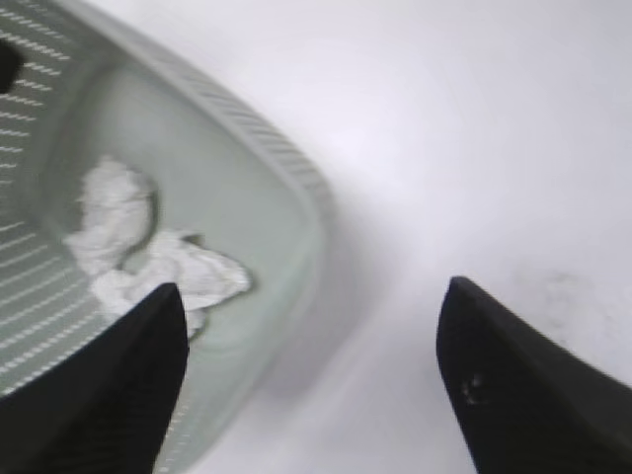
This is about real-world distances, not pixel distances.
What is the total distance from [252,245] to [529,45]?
208 mm

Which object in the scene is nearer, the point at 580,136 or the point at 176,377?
the point at 176,377

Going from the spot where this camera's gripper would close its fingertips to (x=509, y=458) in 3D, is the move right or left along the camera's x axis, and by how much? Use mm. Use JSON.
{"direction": "right", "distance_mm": 34}

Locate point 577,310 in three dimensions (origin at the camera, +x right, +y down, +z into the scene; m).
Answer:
(0.149, 0.053, 0.280)

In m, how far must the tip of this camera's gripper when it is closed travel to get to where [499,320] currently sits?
0.045

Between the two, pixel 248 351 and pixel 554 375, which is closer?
pixel 554 375

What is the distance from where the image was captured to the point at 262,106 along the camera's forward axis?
0.320m

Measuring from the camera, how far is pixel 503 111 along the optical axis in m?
0.289

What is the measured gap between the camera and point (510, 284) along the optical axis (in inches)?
11.32

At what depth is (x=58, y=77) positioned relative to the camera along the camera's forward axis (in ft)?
0.988

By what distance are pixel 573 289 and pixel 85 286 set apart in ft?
1.017

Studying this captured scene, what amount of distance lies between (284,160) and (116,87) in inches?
4.77

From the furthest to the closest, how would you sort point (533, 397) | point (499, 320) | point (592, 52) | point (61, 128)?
1. point (61, 128)
2. point (592, 52)
3. point (499, 320)
4. point (533, 397)

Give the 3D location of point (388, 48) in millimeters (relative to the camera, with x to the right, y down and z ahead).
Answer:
(44, -106, 304)

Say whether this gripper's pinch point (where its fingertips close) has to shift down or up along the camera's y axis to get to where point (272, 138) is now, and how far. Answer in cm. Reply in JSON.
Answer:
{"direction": "up", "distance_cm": 7.7}

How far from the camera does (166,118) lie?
325 millimetres

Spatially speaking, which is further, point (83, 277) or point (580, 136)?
point (83, 277)

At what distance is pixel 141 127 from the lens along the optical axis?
0.329 m

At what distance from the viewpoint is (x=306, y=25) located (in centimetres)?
31.6

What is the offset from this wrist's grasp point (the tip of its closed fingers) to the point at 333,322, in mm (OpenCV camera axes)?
(11, 40, 186)

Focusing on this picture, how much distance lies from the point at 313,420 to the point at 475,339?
0.236 m

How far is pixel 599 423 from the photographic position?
6.4 cm

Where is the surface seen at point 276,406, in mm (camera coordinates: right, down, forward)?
(-27, 120, 312)

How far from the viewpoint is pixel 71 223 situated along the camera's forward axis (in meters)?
0.337

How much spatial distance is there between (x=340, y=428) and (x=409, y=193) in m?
0.153

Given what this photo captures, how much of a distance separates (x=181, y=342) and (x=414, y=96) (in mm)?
231

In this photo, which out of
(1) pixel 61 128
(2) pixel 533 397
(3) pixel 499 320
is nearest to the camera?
(2) pixel 533 397
